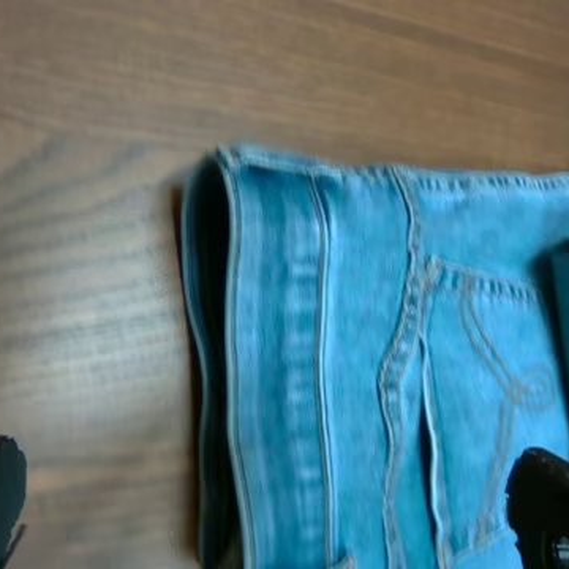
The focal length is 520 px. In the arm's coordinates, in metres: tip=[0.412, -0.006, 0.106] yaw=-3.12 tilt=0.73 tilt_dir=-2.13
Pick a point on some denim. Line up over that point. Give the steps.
Denim: at (452, 316)
Going straight down, the gripper lands at: (134, 409)
Gap right in the picture ≈ 0.155 m
Gap up in the picture ≈ 0.041 m
Picture right, in the arm's axes = (cos(yaw), sin(yaw)) = (cos(-3.12), sin(-3.12)) = (-1.000, -0.022)
Picture up, in the arm's axes = (-sin(yaw), cos(yaw)) = (0.022, -1.000)
Move = gap right × picture right + gap up × picture up = 0.155 × (-1.000, -0.022) + 0.041 × (0.022, -1.000) = (-0.154, -0.044) m
Target = tip + move = (0.412, -0.006) + (-0.154, -0.044) = (0.258, -0.050) m
Distance to move = √((-0.154)² + (-0.044)²) = 0.160 m
Lined up before the move (within 0.02 m)? 0.160 ≥ 0.02, so no
